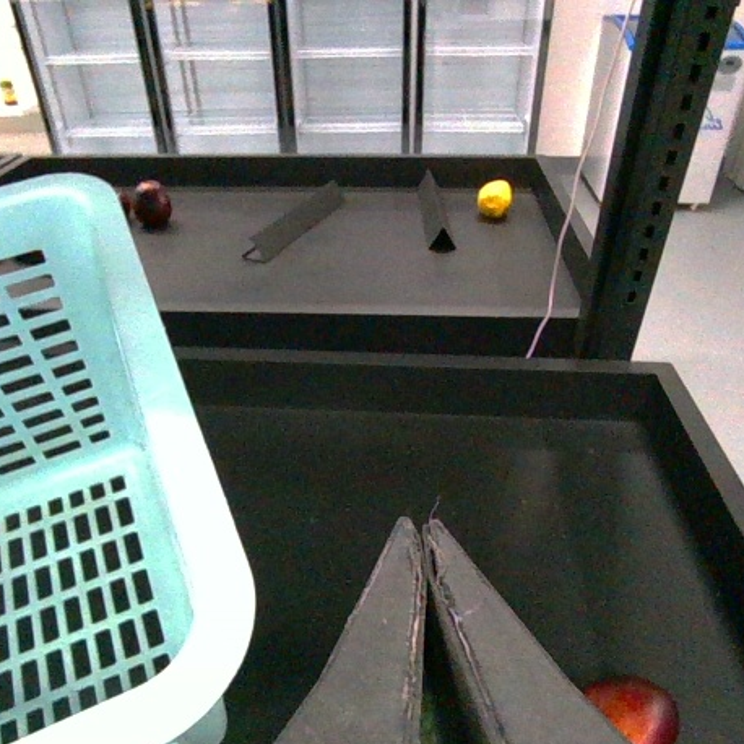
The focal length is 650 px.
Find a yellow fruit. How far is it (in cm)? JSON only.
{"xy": [493, 198], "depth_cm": 130.7}
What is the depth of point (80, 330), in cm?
37.9
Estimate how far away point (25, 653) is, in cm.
36.5
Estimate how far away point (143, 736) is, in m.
0.161
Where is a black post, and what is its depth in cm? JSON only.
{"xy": [650, 177], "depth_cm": 64.6}
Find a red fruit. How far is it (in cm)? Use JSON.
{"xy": [637, 715], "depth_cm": 44.8}
